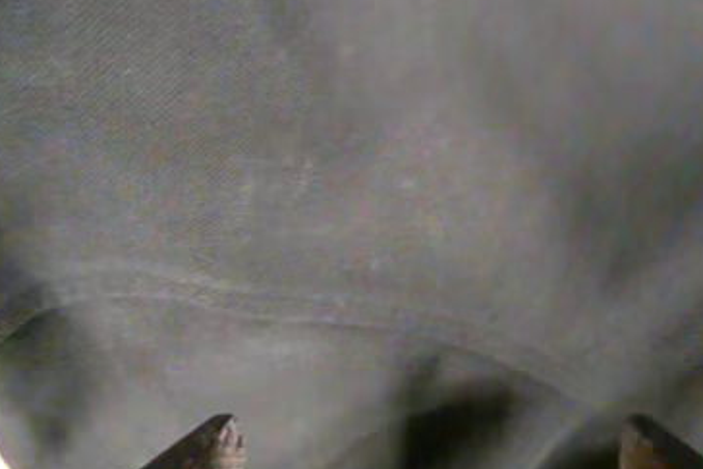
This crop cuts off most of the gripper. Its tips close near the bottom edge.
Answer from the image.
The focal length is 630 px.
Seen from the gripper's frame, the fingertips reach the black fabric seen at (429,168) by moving 0.001 m left, 0.020 m up and 0.066 m forward.
